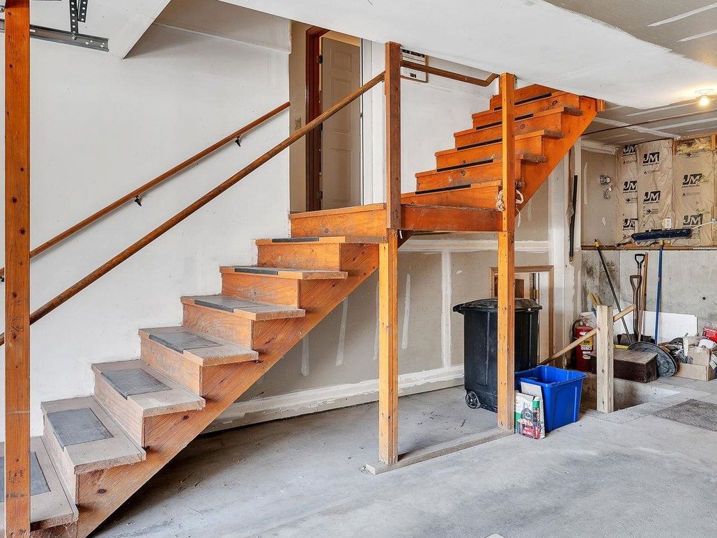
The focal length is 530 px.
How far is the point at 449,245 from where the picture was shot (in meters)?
5.03

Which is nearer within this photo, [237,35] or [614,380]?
[237,35]

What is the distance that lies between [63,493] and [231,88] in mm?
2689

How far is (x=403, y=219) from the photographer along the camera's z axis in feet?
10.3

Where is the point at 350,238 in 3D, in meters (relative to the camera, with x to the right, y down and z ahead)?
(-0.05, -0.17, 2.98)

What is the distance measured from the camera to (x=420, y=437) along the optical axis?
11.8 feet

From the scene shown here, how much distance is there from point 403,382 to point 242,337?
93.4 inches

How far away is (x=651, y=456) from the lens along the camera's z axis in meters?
3.35

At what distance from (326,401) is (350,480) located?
1.34 meters

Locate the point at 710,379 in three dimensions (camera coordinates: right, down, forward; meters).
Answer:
(3.48, 1.09, 5.52)

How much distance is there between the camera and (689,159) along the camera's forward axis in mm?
6280

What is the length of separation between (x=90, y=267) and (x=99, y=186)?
0.51m

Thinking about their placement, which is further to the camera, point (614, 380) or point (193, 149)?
point (614, 380)

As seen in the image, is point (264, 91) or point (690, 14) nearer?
point (690, 14)

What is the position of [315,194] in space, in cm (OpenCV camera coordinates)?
(-38, -66, 455)

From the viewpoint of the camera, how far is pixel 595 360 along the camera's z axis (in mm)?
5728

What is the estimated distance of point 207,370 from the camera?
2480mm

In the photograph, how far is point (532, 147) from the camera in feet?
13.3

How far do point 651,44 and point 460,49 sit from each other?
116 cm

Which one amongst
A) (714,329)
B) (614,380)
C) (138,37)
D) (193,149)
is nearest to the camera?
(138,37)

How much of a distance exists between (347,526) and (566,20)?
9.39ft

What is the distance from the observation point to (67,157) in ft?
9.97

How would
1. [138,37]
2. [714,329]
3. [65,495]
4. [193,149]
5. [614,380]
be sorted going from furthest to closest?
[714,329], [614,380], [193,149], [138,37], [65,495]
